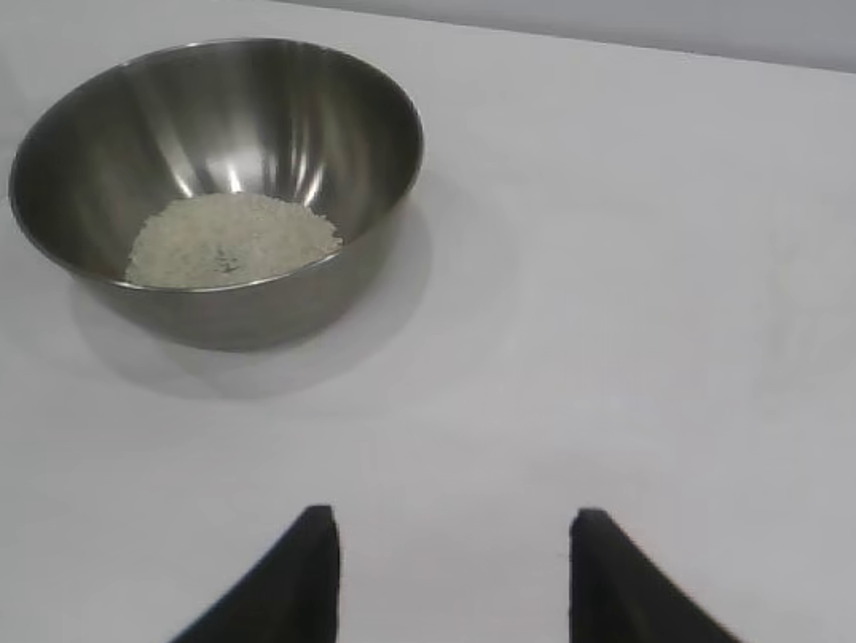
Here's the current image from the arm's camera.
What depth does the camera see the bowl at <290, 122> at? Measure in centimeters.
Approximately 39.7 centimeters
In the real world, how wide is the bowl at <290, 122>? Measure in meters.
Approximately 0.160 meters
